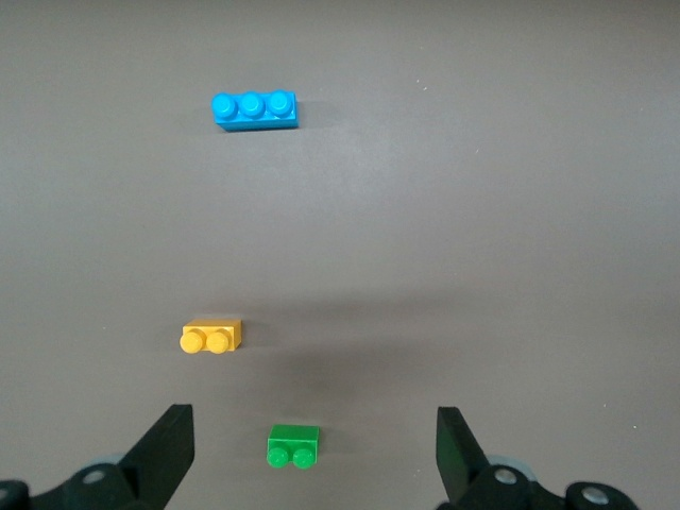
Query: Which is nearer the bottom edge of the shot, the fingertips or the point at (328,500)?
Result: the point at (328,500)
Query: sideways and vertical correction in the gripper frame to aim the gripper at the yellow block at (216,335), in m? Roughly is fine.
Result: left 0.14 m; down 0.05 m
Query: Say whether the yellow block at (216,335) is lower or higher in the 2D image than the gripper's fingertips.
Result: higher
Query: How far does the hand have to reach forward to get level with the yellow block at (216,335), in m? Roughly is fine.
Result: 0.32 m
